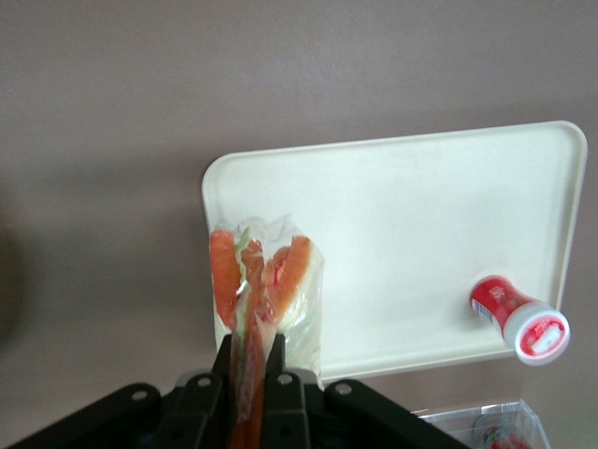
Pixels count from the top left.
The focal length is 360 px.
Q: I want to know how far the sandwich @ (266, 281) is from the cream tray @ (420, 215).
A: 25.8 centimetres.
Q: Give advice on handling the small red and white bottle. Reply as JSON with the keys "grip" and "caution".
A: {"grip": "close the jaws around the sides of its body", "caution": "it is lying on its side and may roll, so approach slowly"}
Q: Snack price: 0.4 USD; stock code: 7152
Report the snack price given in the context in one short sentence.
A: The snack price is 0.4 USD.
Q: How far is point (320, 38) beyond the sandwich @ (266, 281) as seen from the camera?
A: 15.7 centimetres.
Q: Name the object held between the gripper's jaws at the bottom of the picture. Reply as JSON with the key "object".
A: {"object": "sandwich in a clear plastic wrapper"}
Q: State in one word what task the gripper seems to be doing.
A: Grasping
